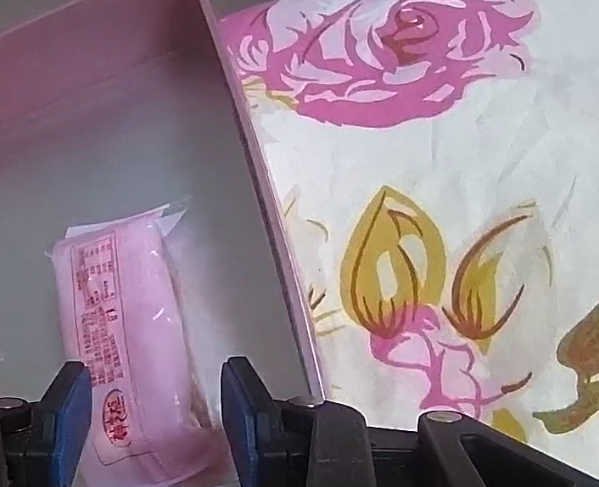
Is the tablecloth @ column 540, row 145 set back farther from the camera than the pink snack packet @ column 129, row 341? yes
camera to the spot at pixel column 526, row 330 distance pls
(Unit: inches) approx. 7.2 inches
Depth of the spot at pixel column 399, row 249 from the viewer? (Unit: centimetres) approx. 20.5 centimetres
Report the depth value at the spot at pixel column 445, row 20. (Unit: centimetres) approx. 25.1 centimetres
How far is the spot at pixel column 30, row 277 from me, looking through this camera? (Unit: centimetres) approx. 22.3 centimetres
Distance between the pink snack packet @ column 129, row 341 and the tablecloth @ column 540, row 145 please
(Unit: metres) approx. 0.154 metres
